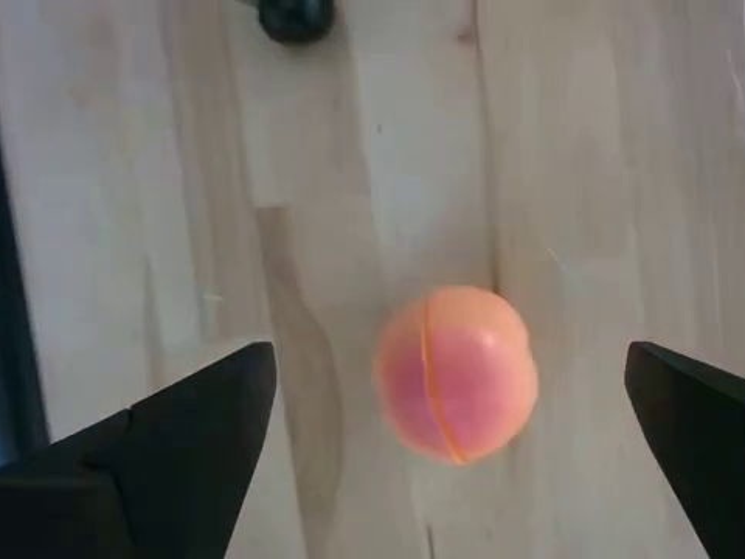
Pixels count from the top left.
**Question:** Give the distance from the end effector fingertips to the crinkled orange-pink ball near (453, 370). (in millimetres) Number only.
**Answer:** 32

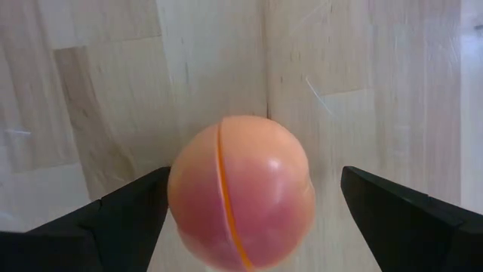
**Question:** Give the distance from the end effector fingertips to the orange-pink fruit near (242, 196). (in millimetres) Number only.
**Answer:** 34

